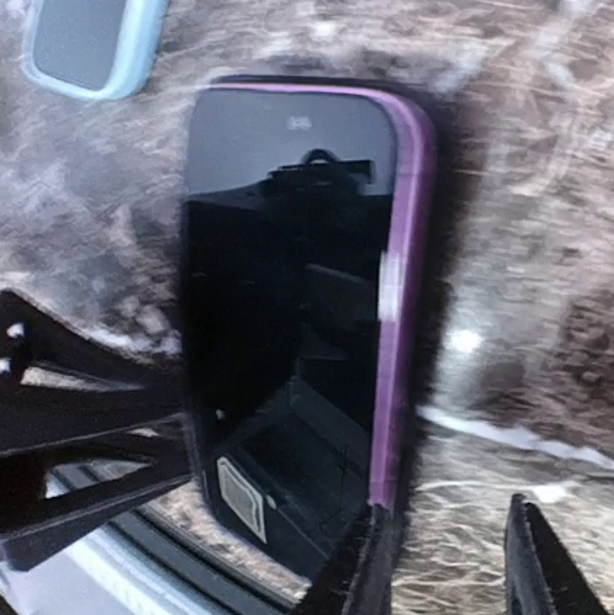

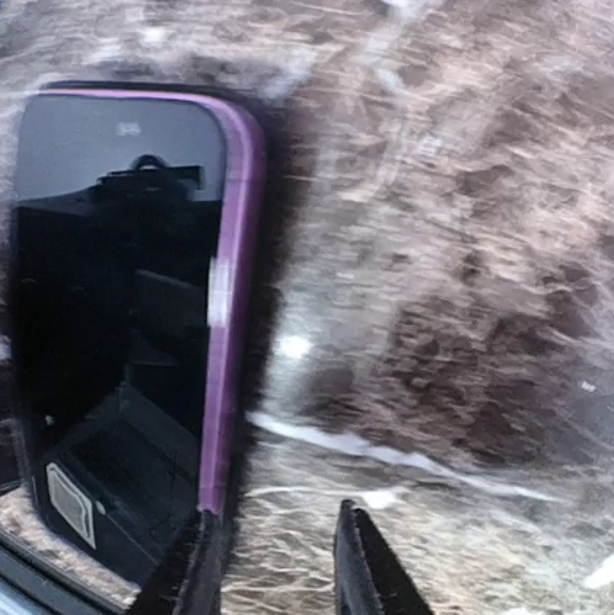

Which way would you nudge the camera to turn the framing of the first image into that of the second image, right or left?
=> Right
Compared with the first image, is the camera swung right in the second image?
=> Yes
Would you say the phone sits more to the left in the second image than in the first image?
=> Yes
